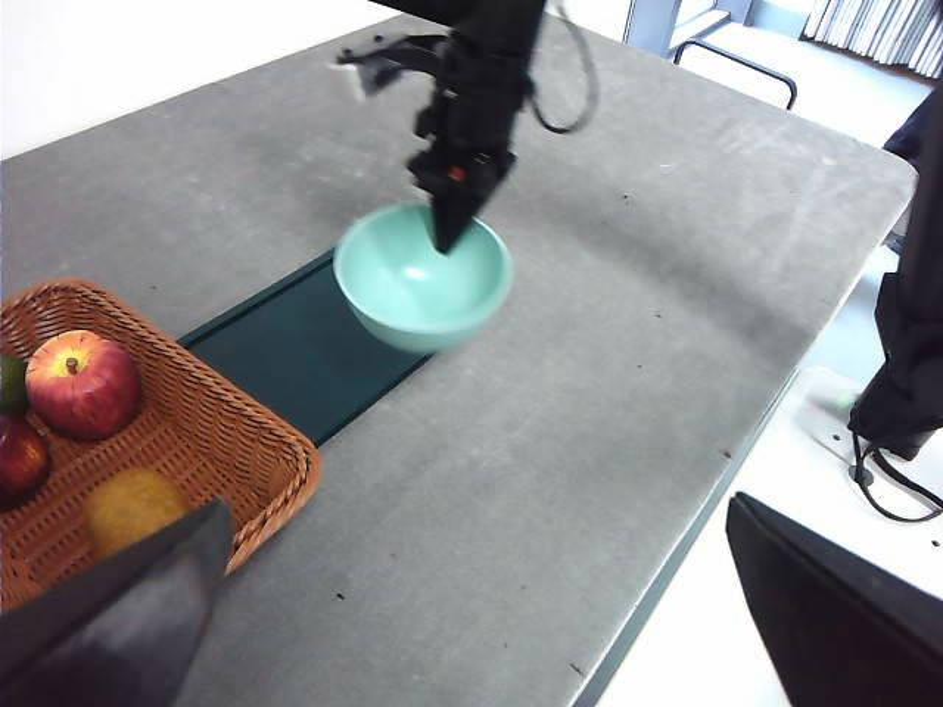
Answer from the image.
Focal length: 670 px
If the gripper moves 8.2 in straight forward, do its fingertips undershoot the position level with the wicker basket at (201,430)?
[1] No
[2] Yes
Answer:
[2]
is the gripper left of the red apple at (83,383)?
[1] No
[2] Yes
Answer:
[1]
Judging by the photo, is the wicker basket at (201,430) left of the gripper fingertips or right of them?
[1] left
[2] right
Answer:
[1]
Would the fingertips overshoot the red apple if the gripper advanced 8.6 in?
[1] Yes
[2] No
Answer:
[2]
